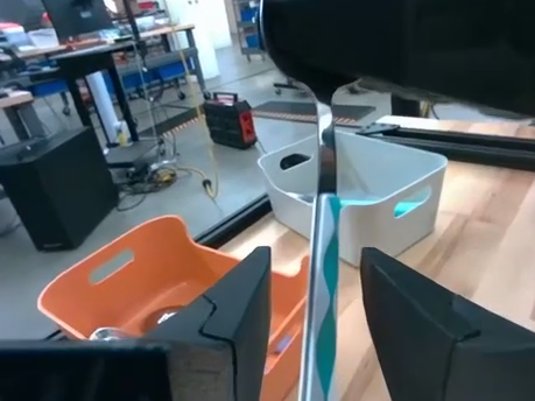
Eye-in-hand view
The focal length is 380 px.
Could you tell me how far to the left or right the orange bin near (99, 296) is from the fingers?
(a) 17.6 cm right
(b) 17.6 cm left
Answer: (b)
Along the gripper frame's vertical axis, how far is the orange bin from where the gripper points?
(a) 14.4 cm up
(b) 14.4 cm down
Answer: (b)
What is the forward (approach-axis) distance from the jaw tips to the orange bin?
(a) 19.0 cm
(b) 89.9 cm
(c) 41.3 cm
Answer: (a)
